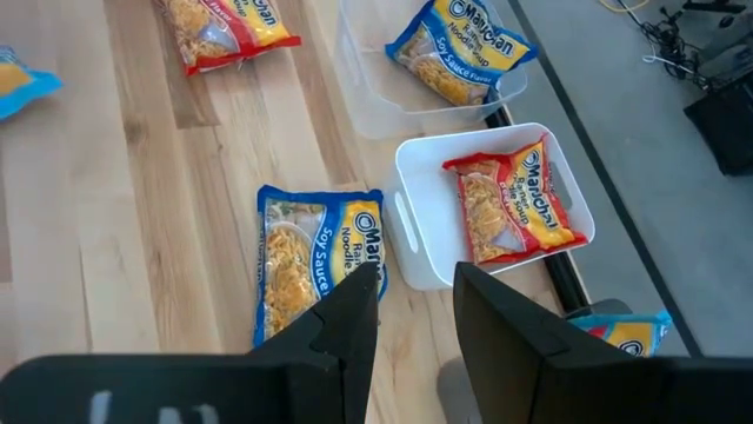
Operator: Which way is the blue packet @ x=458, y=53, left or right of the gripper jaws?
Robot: right
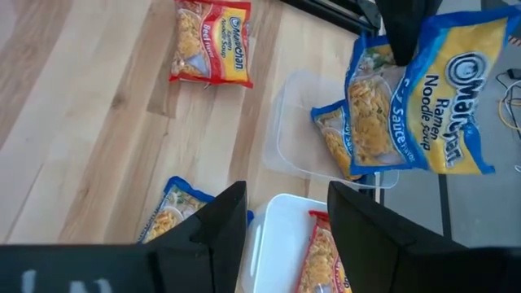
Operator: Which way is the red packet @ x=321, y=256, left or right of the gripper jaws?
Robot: right
